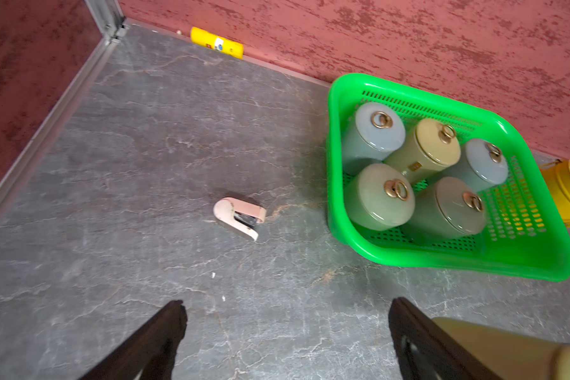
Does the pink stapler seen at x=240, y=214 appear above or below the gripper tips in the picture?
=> The pink stapler seen at x=240, y=214 appears above the gripper tips in the picture.
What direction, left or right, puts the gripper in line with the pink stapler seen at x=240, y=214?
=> Relative to the gripper, the pink stapler seen at x=240, y=214 is on the left.
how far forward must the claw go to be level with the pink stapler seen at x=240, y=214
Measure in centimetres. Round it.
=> The approach depth from the fingertips to the pink stapler seen at x=240, y=214 is about 18 centimetres.
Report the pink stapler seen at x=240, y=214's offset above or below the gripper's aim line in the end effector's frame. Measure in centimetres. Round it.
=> The up/down move of the end effector in its own frame that lines it up with the pink stapler seen at x=240, y=214 is 7 centimetres down.
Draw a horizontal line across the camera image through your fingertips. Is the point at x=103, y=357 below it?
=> Yes.
